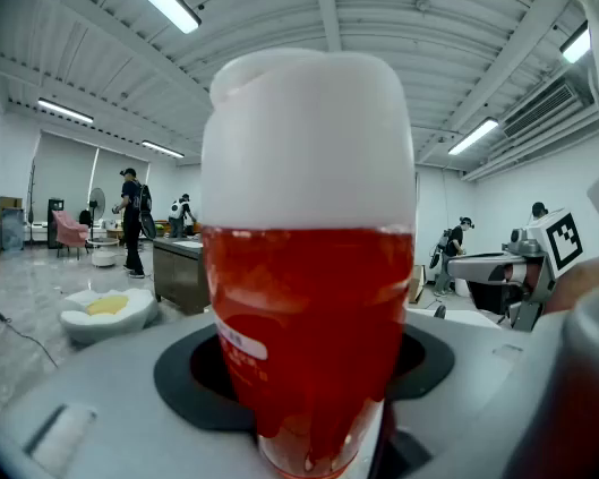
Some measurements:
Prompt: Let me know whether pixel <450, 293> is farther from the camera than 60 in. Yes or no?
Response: Yes.

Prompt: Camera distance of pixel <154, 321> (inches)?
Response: 52.0 in.

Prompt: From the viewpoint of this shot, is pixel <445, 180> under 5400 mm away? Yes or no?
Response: Yes.

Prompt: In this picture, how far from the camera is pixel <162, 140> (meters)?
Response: 2.973 m.

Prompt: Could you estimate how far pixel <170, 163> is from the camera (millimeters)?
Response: 4089 mm.

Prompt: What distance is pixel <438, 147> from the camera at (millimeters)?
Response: 2318 mm.

